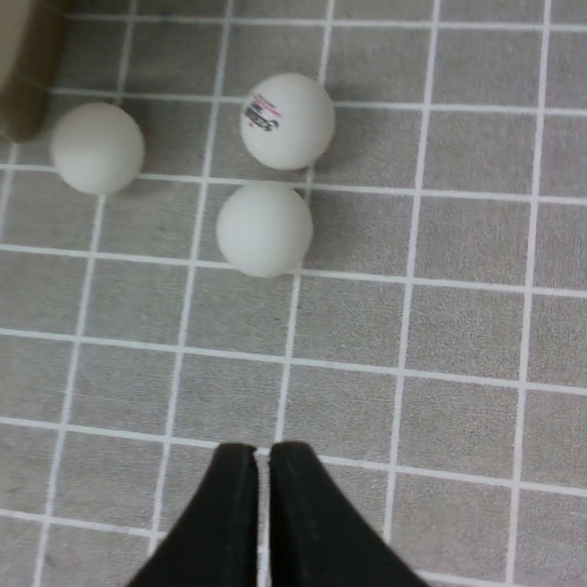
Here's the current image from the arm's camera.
Query: To grasp the ball at x=99, y=139, what opening width is needed in centimetres? Tell me briefly.
Result: 4.1 cm, roughly.
Query: How much distance separates the camera from the ball at x=99, y=139 in centimetres? Tell me briefly.
Result: Its depth is about 31.9 cm.
